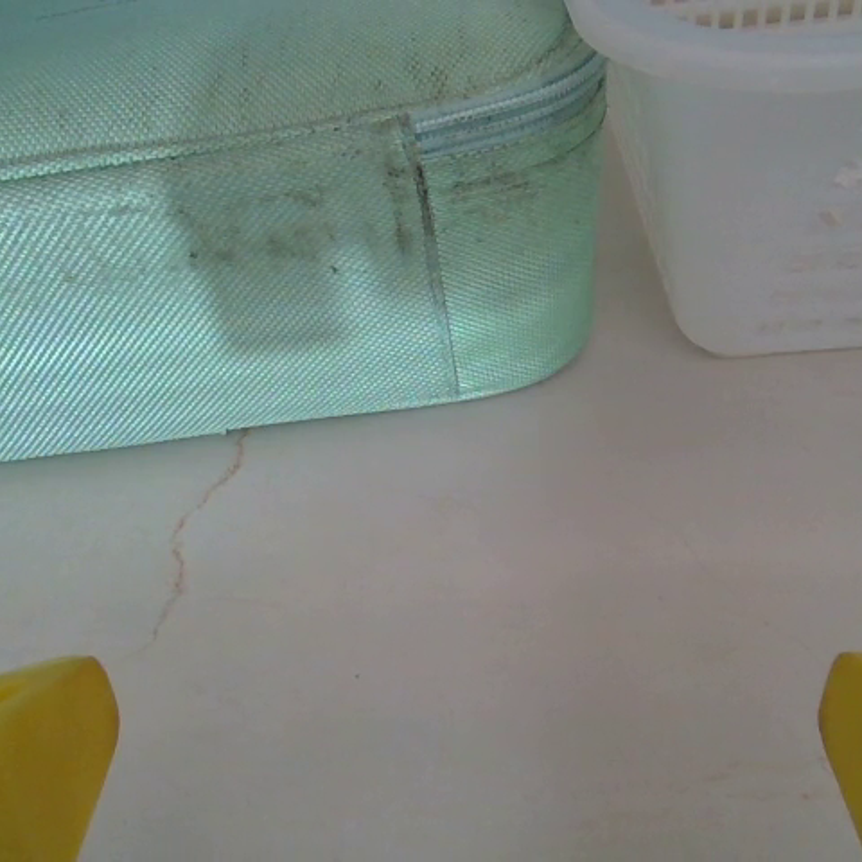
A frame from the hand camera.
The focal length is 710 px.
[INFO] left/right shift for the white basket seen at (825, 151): right: 6.6 centimetres
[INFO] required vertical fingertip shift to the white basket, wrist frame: up: 6.2 centimetres
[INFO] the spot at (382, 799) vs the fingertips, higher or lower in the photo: lower
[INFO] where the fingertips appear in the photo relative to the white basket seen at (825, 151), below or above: below
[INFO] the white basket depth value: 12.9 centimetres
